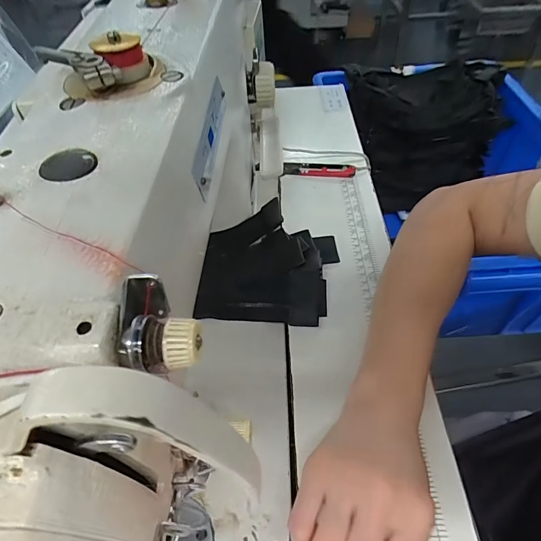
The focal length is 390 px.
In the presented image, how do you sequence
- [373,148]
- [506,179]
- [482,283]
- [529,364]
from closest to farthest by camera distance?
[506,179], [482,283], [373,148], [529,364]

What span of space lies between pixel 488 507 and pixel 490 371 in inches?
27.12

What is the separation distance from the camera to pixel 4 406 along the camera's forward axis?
0.09m

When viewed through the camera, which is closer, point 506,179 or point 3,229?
point 3,229

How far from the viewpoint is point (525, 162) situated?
0.79 meters

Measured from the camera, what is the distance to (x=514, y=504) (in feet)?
1.24

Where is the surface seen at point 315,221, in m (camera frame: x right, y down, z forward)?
(0.050, -0.054, 0.431)

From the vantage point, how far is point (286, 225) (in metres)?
0.43

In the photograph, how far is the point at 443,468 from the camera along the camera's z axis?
27.3 cm

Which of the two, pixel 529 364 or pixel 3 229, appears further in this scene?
pixel 529 364

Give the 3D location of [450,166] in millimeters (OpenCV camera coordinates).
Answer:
(346, -201, 750)

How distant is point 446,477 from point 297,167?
0.37 metres

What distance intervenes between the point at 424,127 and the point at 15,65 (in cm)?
63.8

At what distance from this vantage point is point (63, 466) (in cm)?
9.0

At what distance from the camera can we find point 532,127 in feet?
2.44

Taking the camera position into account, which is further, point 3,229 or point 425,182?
point 425,182

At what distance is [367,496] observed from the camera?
204mm

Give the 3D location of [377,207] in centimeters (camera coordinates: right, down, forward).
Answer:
(12.5, -7.4, 45.6)

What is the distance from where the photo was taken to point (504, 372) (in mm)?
978

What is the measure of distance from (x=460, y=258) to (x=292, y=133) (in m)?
0.42

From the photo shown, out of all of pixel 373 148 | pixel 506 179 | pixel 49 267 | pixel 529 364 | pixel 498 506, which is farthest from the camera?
pixel 529 364

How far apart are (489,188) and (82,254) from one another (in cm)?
32.4

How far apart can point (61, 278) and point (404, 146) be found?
717 mm
